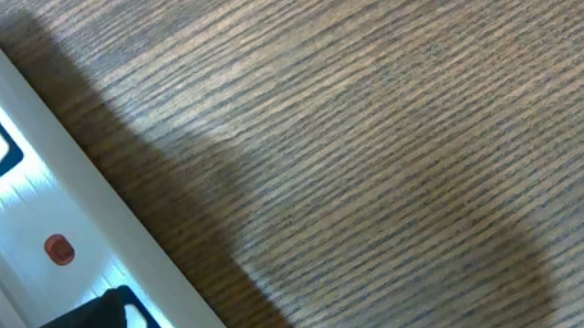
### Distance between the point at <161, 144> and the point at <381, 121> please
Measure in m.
~0.060 metres

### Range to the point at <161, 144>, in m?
Roughly 0.139 metres.

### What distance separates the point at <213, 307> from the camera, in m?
Looks like 0.134 metres.

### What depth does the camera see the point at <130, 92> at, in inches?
The point at <130, 92> sits about 5.6 inches away.

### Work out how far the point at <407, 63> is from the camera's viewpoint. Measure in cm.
Roughly 11.8 centimetres from the viewpoint.

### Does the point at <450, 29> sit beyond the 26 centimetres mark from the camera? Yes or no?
No.

